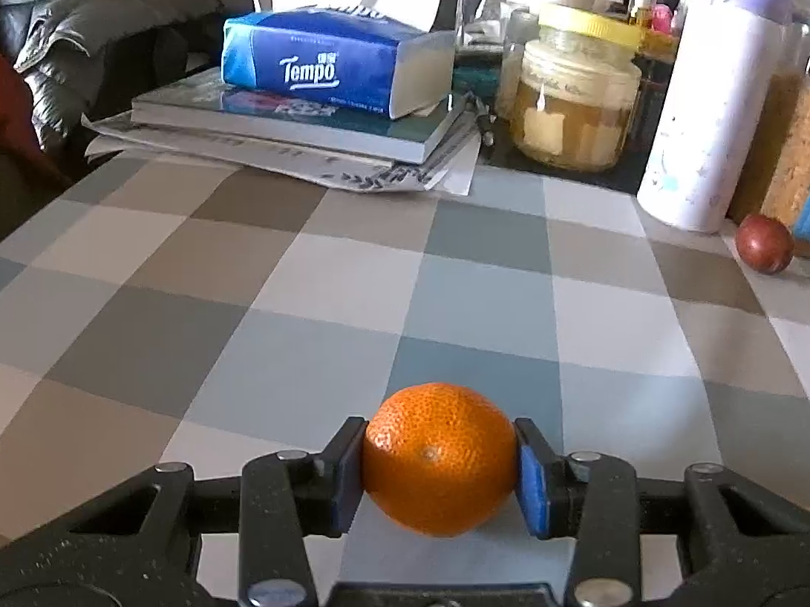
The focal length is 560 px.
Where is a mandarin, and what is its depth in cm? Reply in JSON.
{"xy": [440, 458], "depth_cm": 12.4}
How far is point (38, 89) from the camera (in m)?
0.426
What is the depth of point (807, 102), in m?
0.286
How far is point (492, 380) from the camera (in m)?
0.204
